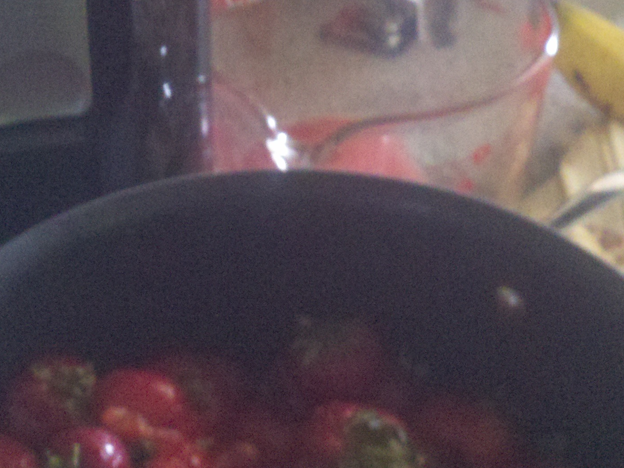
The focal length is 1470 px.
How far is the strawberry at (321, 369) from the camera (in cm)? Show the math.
Edges: (272, 373), (383, 372)
Actual size ~ 4.2 cm
Apparent size = sqrt((383 - 272)**2 + (373 - 372)**2) = 111 px
Distance = focal length * actual size / apparent size = 1470 * 4.2 / 111 = 55.6 cm
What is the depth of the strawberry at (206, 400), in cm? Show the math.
Edges: (171, 353), (222, 435)
Actual size ~ 3.5 cm
Apparent size = sqrt((222 - 171)**2 + (435 - 353)**2) = 97 px
Distance = focal length * actual size / apparent size = 1470 * 3.5 / 97 = 53.0 cm
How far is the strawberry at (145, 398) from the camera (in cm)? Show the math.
Edges: (93, 399), (196, 418)
Actual size ~ 3.8 cm
Apparent size = sqrt((196 - 93)**2 + (418 - 399)**2) = 105 px
Distance = focal length * actual size / apparent size = 1470 * 3.8 / 105 = 53.2 cm
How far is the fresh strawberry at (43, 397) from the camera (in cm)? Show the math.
Edges: (45, 356), (44, 447)
Actual size ~ 3.2 cm
Apparent size = sqrt((45 - 44)**2 + (447 - 356)**2) = 91 px
Distance = focal length * actual size / apparent size = 1470 * 3.2 / 91 = 51.7 cm
